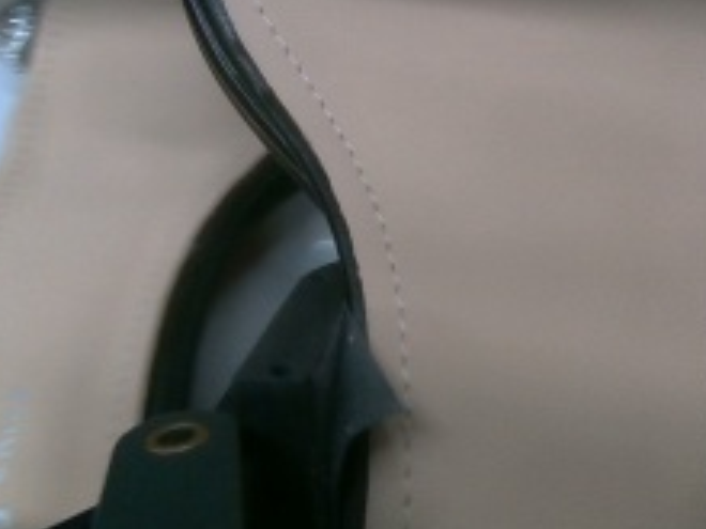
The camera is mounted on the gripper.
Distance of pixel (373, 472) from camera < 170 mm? Yes.
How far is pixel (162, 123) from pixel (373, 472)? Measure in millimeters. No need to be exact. 100
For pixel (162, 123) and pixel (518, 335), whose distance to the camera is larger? pixel (162, 123)
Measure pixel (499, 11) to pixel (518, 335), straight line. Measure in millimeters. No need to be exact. 39
